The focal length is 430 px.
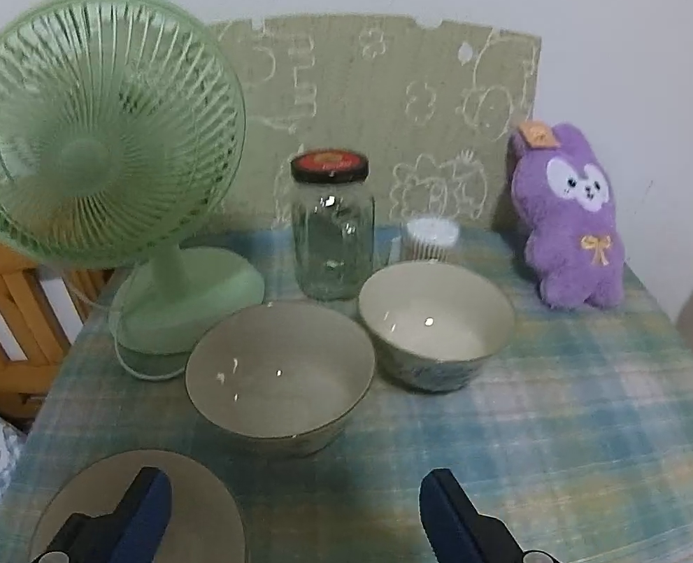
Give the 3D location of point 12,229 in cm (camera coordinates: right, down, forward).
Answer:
(-24.5, -5.3, 25.1)

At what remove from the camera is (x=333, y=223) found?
15.12 inches

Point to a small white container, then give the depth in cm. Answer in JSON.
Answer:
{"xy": [431, 238], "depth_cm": 41.3}

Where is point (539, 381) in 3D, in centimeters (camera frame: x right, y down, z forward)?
(17.5, 8.2, 35.2)

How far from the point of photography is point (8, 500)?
232 millimetres

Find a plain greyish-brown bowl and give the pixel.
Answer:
(201, 554)

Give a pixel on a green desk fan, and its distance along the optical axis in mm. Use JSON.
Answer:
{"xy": [103, 143], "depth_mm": 224}

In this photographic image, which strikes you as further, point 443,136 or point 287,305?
point 443,136

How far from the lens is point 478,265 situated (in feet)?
1.669

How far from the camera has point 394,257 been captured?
0.464 m

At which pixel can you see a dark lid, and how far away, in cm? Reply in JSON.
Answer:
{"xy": [329, 166], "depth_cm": 37.8}

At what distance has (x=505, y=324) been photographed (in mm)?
317

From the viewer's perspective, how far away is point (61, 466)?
26.5 cm

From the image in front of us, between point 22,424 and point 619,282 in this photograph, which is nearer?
point 619,282

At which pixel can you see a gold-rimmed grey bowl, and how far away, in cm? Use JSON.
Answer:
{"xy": [281, 378], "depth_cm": 31.6}

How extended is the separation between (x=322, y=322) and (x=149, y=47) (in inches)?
8.84

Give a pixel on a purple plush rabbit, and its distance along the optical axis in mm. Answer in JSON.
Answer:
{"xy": [575, 227], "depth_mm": 419}

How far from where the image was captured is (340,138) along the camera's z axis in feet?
1.595

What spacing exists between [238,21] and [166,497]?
46.2 centimetres

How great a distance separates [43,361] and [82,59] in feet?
2.005

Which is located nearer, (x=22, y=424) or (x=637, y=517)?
(x=637, y=517)

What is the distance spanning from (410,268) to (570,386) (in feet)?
0.596

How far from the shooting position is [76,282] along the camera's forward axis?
0.514 m
